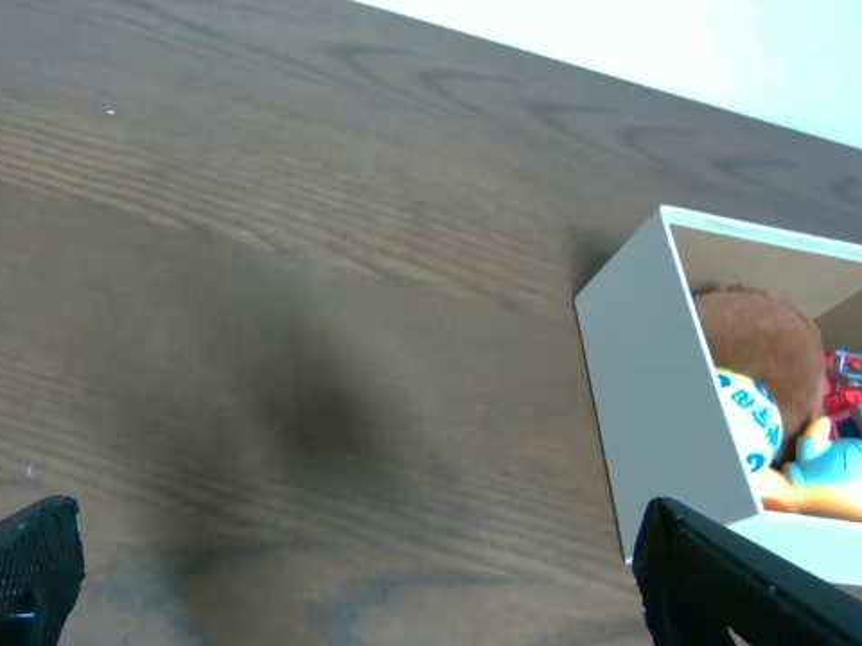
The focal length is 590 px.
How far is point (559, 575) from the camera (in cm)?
31.8
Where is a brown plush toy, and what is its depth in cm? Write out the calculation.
Location: (764, 338)
Edge pixels: (727, 288), (814, 417)
Apparent size = sqrt((814 - 727)**2 + (417 - 288)**2) = 156 px
True size ~ 8.6 cm
Depth = focal length * true size / apparent size = 590 * 8.6 / 156 = 32.5 cm
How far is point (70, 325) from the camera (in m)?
0.334
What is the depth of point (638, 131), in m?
0.567
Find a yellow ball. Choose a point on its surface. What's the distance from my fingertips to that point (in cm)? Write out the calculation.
Where the fingertips would meet: at (347, 530), depth ~ 9.5 cm
Yellow ball: at (747, 401), depth ~ 30.4 cm
Forward = object depth - fingertip depth = 30.4 - 9.5 = 20.9 cm
Right of the fingertips ~ 20.9 cm
Down from the fingertips ~ 0.7 cm
Total distance = sqrt(forward**2 + right**2 + down**2) = sqrt(20.9**2 + 20.9**2 + 0.7**2) = 29.6 cm
